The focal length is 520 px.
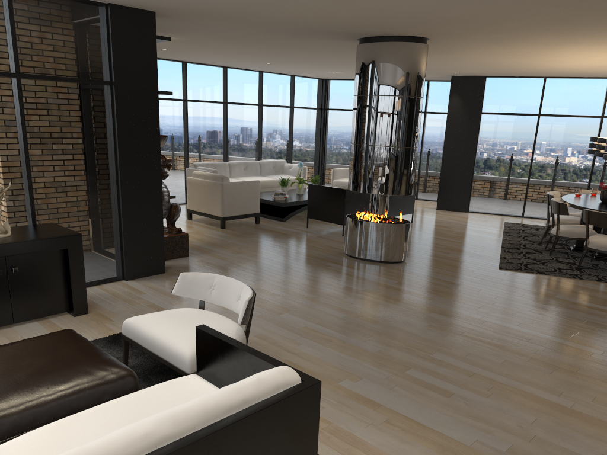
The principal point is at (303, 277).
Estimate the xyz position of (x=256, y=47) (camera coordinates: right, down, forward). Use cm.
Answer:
(-69, -335, 763)

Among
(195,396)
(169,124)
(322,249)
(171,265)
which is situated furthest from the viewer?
(169,124)

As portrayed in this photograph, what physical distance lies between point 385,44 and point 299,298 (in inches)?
126

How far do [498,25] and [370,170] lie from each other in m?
2.10

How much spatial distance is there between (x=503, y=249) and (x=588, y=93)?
439cm

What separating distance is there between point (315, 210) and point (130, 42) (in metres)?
4.18

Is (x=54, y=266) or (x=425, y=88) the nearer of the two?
(x=54, y=266)

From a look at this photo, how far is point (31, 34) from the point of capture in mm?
4595

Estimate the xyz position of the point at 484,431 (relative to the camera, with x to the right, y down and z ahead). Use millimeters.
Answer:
(1095, 931, 3164)

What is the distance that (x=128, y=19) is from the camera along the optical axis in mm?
5070

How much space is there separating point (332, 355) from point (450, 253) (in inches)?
159

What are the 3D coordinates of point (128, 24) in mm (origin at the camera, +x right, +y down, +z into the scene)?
(-1701, -2458, 5081)

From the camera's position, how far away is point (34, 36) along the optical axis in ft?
15.1

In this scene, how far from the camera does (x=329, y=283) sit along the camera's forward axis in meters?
5.91

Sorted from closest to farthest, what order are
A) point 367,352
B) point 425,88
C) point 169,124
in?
point 367,352
point 169,124
point 425,88

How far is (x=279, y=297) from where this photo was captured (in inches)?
212

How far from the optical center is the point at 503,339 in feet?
15.0

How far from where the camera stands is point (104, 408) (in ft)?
7.52

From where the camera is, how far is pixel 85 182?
523cm

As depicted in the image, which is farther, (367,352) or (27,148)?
(27,148)

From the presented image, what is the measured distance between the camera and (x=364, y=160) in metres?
6.60

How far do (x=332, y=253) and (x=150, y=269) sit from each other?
2554mm

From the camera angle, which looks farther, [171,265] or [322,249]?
[322,249]
